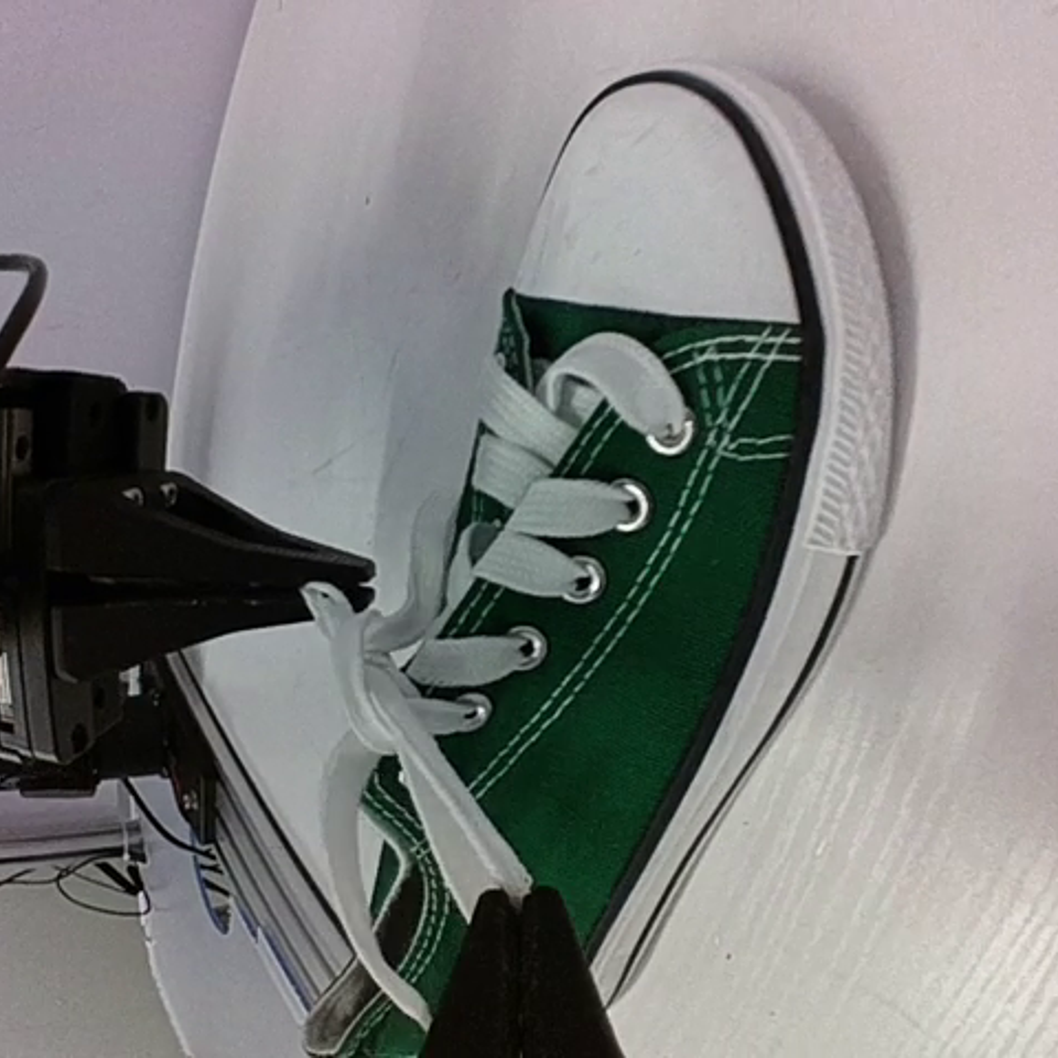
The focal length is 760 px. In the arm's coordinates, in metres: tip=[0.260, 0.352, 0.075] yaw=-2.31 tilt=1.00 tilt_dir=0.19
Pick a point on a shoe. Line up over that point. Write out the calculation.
Shoe: pixel (624, 605)
Spot straight below the gripper: (829, 790)
Error right in the picture ≈ -0.025 m
Error up in the picture ≈ 0.041 m
Picture right, in the arm's axes = (cos(yaw), sin(yaw)) = (cos(-2.31), sin(-2.31)) = (-0.674, -0.739)
Picture up, in the arm's axes = (-sin(yaw), cos(yaw)) = (0.739, -0.674)
Move = error right × picture right + error up × picture up = -0.025 × (-0.674, -0.739) + 0.041 × (0.739, -0.674) = (0.047, -0.009) m
Goal = tip + move = (0.260, 0.352) + (0.047, -0.009) = (0.307, 0.343) m
Distance to move = √(0.047² + (-0.009)²) = 0.048 m
Already lined up (within 0.02 m)? 0.048 ≥ 0.02, so no
